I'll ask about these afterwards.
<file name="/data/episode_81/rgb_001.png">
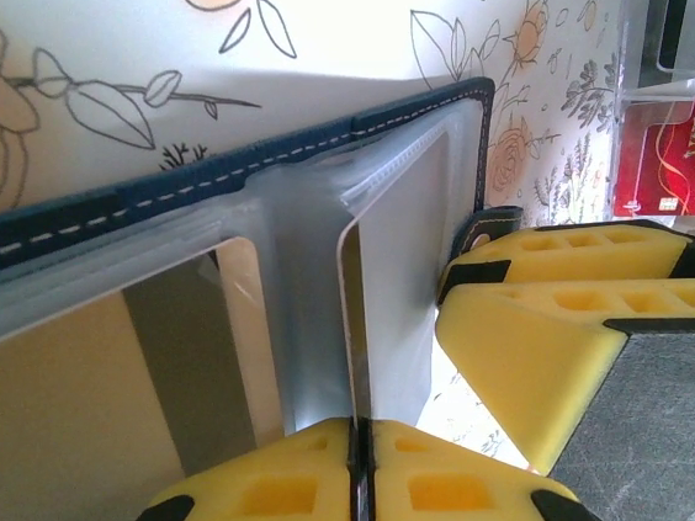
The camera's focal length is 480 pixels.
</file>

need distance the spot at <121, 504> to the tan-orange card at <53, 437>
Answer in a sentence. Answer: Measured point to point, the spot at <121, 504> and the tan-orange card at <53, 437> are 19 mm apart.
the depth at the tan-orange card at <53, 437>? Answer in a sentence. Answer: The range from the camera to the tan-orange card at <53, 437> is 64 mm.
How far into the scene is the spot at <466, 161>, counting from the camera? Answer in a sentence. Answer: The z-distance from the camera to the spot at <466, 161> is 124 mm.
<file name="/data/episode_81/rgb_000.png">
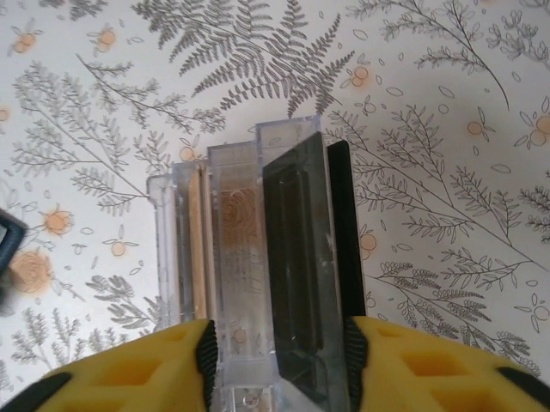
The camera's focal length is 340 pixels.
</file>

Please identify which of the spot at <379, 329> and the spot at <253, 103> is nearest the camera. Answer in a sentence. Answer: Between the spot at <379, 329> and the spot at <253, 103>, the one closer to the camera is the spot at <379, 329>.
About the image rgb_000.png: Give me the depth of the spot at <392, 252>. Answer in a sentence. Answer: Relative to the camera, the spot at <392, 252> sits at a depth of 205 mm.
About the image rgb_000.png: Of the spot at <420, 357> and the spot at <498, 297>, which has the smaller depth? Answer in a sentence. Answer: Of the spot at <420, 357> and the spot at <498, 297>, the lower depth value goes to the spot at <420, 357>.
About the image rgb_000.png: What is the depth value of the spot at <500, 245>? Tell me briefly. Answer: The spot at <500, 245> is at a depth of 200 mm.
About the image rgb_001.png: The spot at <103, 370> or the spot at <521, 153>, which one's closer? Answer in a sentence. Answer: The spot at <521, 153> and the spot at <103, 370> differ in depth, and the closer of them is the spot at <103, 370>.
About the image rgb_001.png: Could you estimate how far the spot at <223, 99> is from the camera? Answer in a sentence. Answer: From the lens, the spot at <223, 99> is about 71 mm away.
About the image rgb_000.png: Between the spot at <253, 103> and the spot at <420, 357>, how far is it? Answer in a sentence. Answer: The vector from the spot at <420, 357> to the spot at <253, 103> has a length of 188 mm.
